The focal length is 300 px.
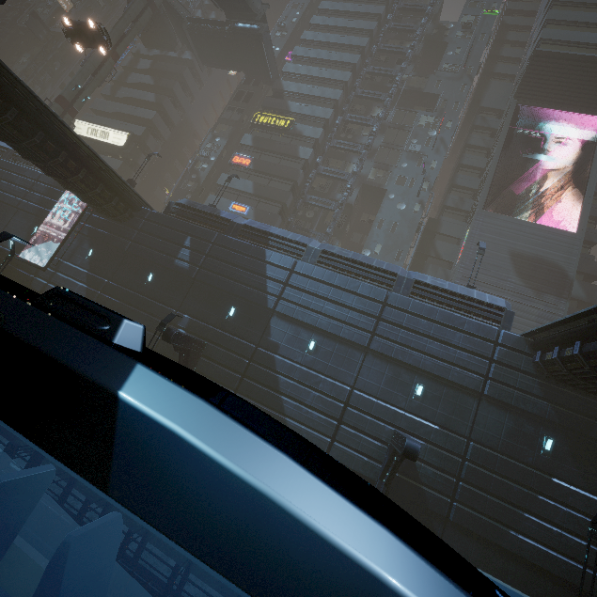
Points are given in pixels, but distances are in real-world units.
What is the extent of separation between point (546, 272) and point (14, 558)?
1387 inches

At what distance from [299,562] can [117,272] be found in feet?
80.3

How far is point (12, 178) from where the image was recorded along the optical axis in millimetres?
25884

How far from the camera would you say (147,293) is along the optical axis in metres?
20.4

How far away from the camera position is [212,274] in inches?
780

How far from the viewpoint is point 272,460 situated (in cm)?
77

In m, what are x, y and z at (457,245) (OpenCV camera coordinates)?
(17.07, -5.64, 32.39)

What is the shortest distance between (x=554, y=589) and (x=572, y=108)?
41.8m

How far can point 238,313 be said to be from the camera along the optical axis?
1885cm

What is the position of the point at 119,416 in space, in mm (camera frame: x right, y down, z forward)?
(-475, 315, 798)

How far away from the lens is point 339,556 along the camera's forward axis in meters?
0.64

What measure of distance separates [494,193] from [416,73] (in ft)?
78.3

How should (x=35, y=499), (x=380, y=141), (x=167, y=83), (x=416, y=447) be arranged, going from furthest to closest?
(x=167, y=83) > (x=380, y=141) > (x=416, y=447) > (x=35, y=499)

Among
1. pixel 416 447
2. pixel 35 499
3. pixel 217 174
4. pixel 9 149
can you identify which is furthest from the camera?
pixel 217 174

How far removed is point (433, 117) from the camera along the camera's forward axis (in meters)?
36.4

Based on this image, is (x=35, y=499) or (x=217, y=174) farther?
(x=217, y=174)

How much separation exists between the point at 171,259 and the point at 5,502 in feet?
67.7

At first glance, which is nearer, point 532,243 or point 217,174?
point 532,243

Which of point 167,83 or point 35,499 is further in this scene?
point 167,83

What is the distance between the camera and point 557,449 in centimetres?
1412

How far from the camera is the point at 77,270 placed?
852 inches

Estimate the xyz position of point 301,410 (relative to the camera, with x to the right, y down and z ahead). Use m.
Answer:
(0.15, 6.06, 16.25)

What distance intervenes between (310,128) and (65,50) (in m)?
56.6
